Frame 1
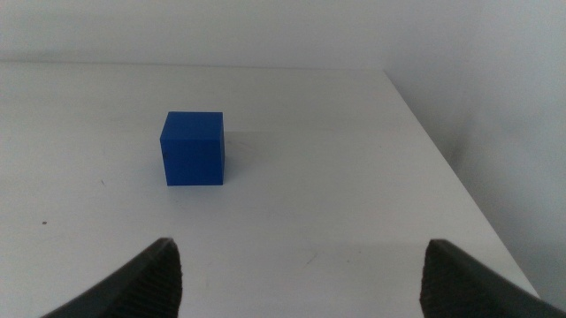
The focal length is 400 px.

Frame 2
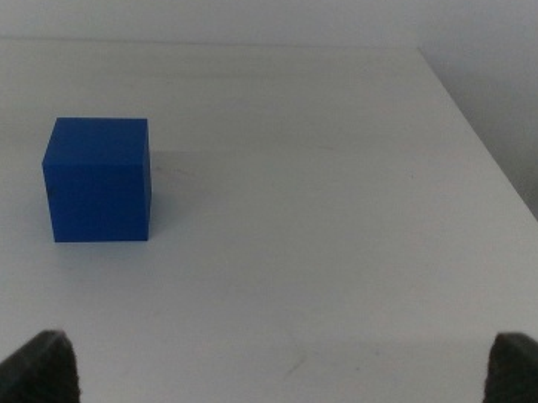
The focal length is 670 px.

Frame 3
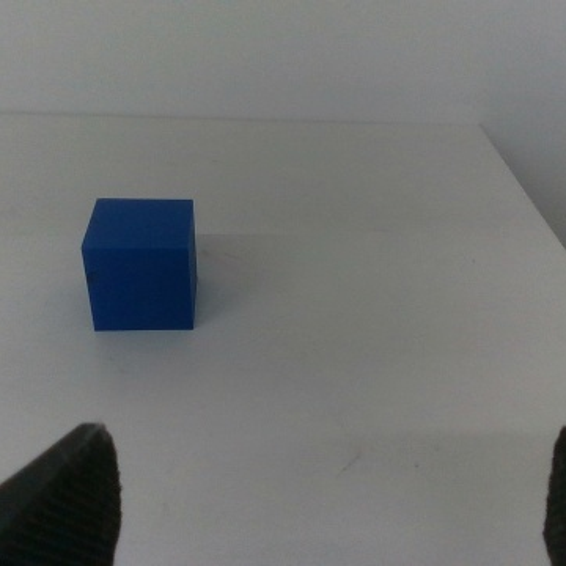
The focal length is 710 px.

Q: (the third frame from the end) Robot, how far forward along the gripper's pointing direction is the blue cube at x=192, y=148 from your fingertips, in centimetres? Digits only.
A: 23.7
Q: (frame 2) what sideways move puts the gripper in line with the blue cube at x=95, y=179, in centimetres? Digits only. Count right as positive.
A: -9.0
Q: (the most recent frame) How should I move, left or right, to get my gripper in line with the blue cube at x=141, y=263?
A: left
